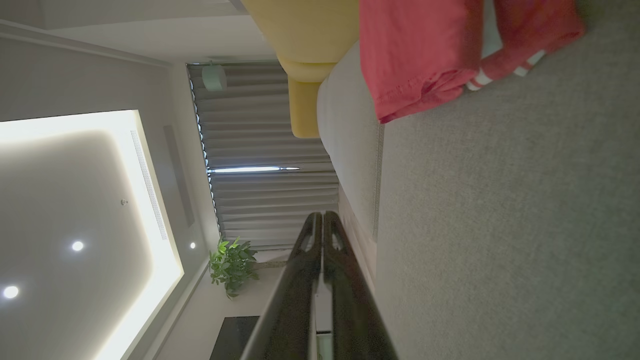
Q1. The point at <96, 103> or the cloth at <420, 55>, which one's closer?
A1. cloth at <420, 55>

